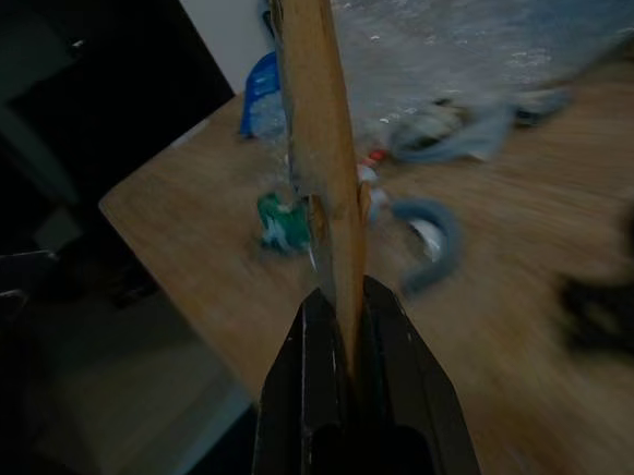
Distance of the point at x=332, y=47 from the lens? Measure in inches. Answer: about 4.2 in
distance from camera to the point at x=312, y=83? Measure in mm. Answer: about 104 mm
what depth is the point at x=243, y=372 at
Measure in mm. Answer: about 227 mm
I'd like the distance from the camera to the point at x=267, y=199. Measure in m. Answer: about 0.299 m
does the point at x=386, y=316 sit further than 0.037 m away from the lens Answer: yep
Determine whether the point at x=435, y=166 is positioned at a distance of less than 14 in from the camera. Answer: yep
